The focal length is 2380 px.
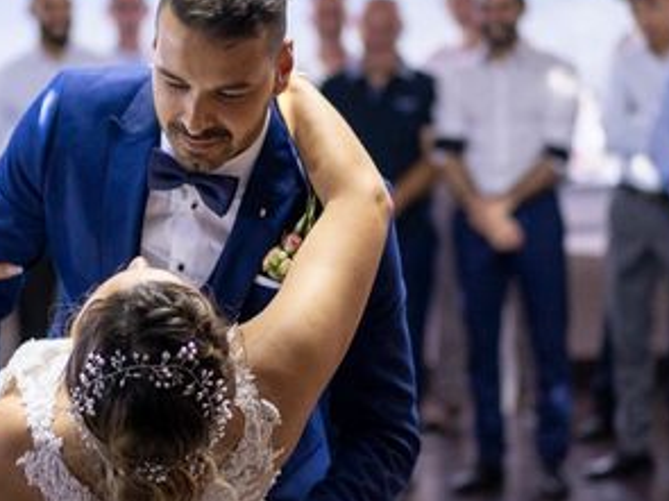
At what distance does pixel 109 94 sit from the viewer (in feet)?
8.04

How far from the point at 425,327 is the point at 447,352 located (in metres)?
0.42

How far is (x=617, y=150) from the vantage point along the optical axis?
7604mm

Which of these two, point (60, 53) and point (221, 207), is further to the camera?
point (60, 53)

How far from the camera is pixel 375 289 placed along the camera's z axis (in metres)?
2.41

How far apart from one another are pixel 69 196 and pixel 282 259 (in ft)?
0.80

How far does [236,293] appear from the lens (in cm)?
236

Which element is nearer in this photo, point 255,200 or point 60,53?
point 255,200

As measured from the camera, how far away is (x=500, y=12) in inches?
289

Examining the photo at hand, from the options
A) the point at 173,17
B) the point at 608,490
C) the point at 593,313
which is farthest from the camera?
the point at 593,313

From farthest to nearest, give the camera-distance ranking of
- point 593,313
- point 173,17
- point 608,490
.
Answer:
point 593,313 → point 608,490 → point 173,17

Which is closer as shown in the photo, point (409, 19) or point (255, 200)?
point (255, 200)

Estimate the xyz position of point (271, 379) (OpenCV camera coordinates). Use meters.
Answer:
(-0.06, 0.12, 2.15)

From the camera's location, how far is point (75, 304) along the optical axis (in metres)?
2.34

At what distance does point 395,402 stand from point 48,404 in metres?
0.45

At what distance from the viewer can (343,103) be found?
24.7ft

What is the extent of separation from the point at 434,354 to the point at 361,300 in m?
6.46

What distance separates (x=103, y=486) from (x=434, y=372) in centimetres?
643

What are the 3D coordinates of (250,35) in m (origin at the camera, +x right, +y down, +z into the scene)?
(-0.08, -0.20, 2.17)

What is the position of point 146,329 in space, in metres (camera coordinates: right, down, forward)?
(-0.16, 0.07, 2.06)

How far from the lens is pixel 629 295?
24.7 ft

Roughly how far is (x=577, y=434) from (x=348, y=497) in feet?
18.8

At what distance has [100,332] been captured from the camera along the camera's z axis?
206cm
